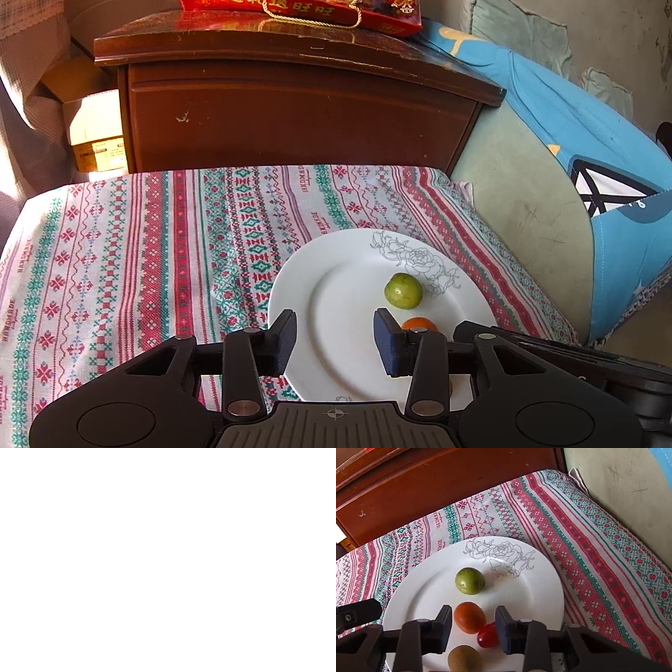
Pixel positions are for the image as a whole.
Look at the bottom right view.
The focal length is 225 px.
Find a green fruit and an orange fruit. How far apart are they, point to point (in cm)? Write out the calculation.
Green fruit: pixel (470, 581), depth ≈ 23.8 cm
Orange fruit: pixel (470, 617), depth ≈ 20.2 cm
Difference across the image ≈ 3.0 cm
Depth difference = 23.8 - 20.2 = 3.6 cm
Straight-line distance = √(difference across the image² + depth difference²) = √(3.0² + 3.6²) = 4.7 cm
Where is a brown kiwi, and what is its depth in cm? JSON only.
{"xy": [464, 658], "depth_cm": 17.4}
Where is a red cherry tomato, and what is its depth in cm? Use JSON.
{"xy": [488, 634], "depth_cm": 18.9}
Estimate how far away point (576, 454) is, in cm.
30.6
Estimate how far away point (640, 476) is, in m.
0.170
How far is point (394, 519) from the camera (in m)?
0.407
